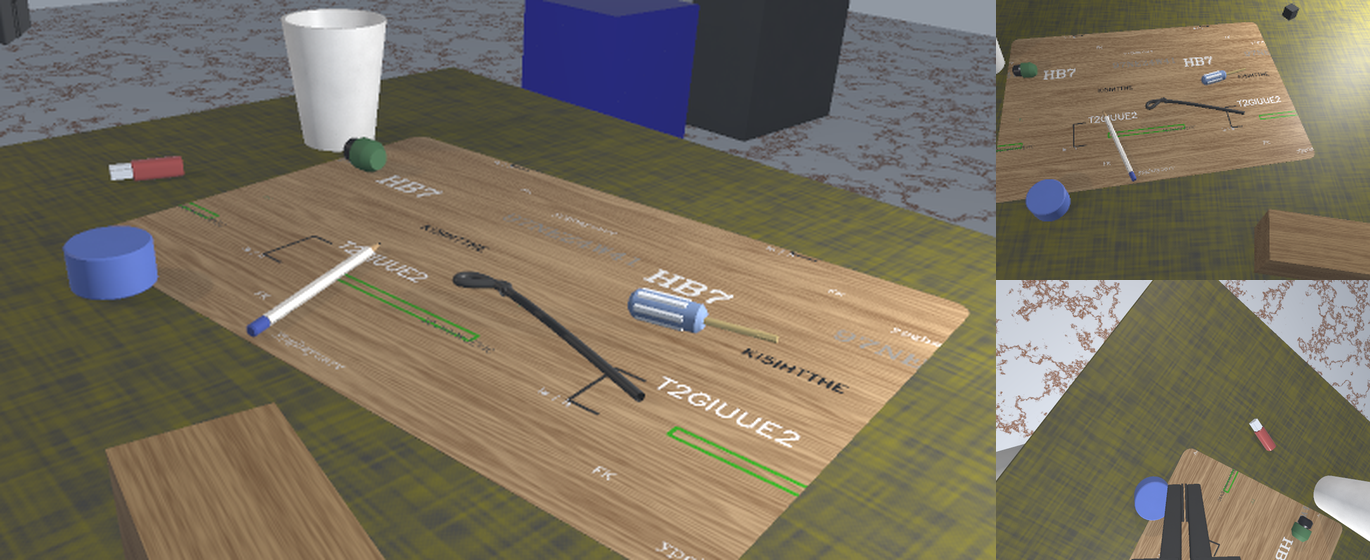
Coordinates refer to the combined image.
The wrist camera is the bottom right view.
Quick one: the plug @ x=1262, y=435 or the cylinder @ x=1151, y=498, which is farther out from the camera?
a. the cylinder b. the plug
b
Tell me: the point at x=1274, y=432 or the point at x=1065, y=372, which is nearer the camera?
a. the point at x=1274, y=432 b. the point at x=1065, y=372
a
Where along the depth axis is the cup @ x=1345, y=502, counting from the camera?
a. 637 millimeters b. 294 millimeters
b
What is the distance between the camera and the point at x=1022, y=363?
a. 1658 millimeters b. 800 millimeters
b
At what distance from the camera does the point at x=1197, y=392 appear?
a. 301 millimeters b. 142 millimeters c. 638 millimeters
a
how far away is the point at x=1073, y=557 from the camera in this shot
a. 1229 millimeters b. 125 millimeters c. 267 millimeters d. 573 millimeters
c
distance from camera to the point at x=1039, y=508?
a. 429 millimeters b. 257 millimeters c. 715 millimeters
b
